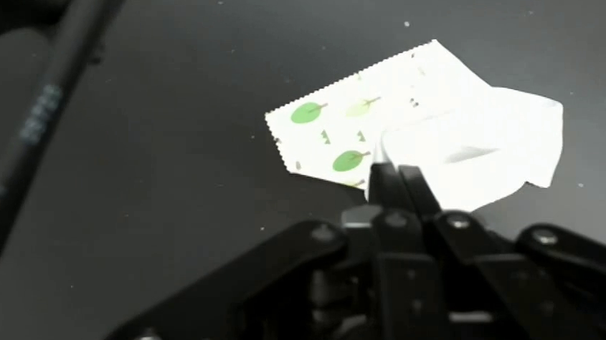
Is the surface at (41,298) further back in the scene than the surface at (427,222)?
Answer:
Yes.
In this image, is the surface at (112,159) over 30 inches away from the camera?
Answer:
No.
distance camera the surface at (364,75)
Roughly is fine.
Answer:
Approximately 13 inches.
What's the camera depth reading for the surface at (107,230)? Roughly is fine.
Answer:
Approximately 13 inches.
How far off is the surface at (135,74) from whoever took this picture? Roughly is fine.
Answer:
Approximately 12 inches.
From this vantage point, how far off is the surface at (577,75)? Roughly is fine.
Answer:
Approximately 13 inches.
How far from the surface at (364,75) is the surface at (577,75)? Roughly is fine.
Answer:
Approximately 5 inches.
